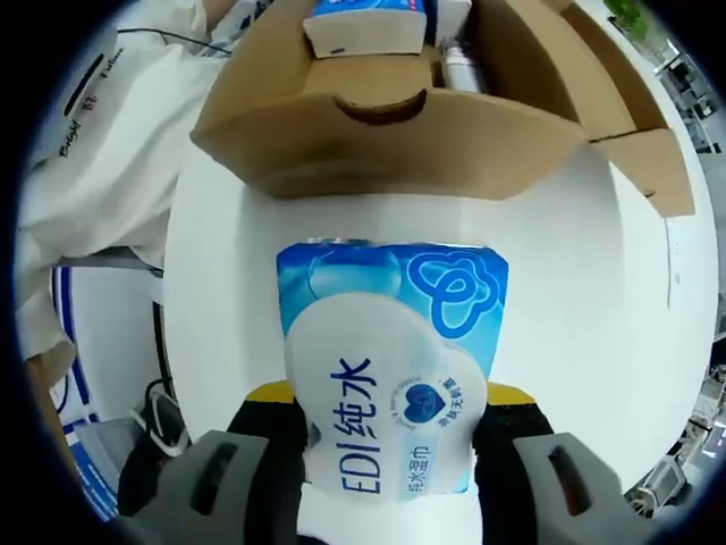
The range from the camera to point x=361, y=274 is 8.8 cm.
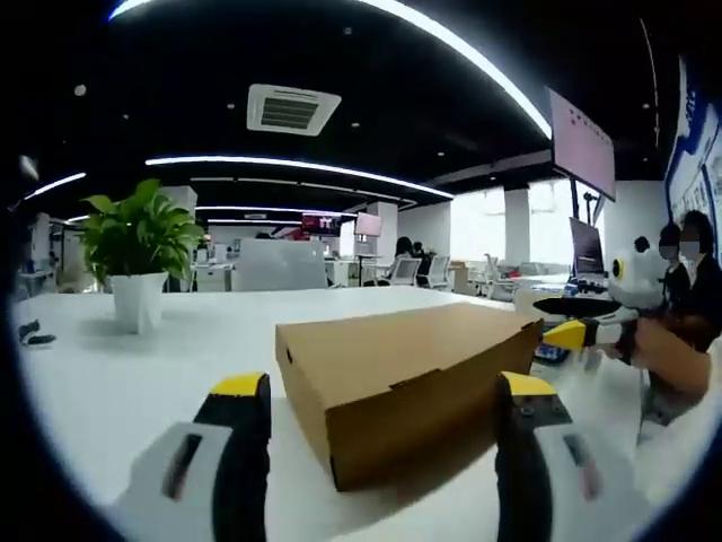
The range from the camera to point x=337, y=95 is 184.8 cm.
